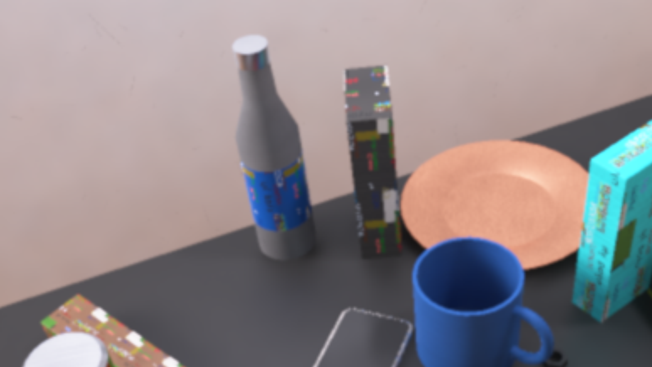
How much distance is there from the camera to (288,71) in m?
1.14

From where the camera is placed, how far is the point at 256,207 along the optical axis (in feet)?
2.79

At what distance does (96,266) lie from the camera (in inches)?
47.72

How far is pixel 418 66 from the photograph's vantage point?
1212 millimetres

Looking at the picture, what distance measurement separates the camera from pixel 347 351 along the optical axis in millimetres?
772

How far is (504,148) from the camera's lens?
0.96 meters

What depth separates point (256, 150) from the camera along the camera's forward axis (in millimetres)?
799

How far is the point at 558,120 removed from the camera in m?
1.37

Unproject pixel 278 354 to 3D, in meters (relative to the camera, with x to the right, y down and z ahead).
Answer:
(-0.044, 0.157, 0.788)

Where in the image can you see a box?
(632,211)
